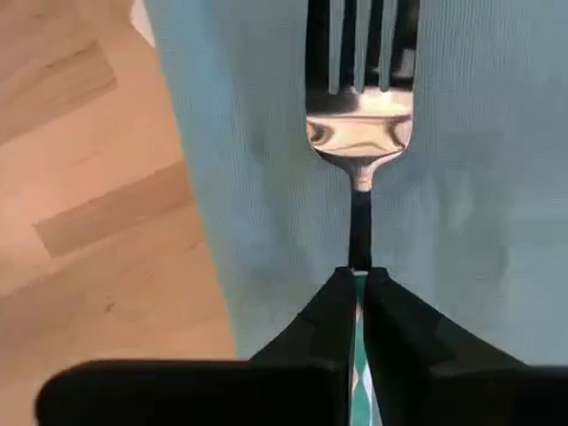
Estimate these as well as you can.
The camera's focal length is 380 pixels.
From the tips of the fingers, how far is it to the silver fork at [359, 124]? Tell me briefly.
The distance from the fingertips to the silver fork at [359, 124] is 44 millimetres.

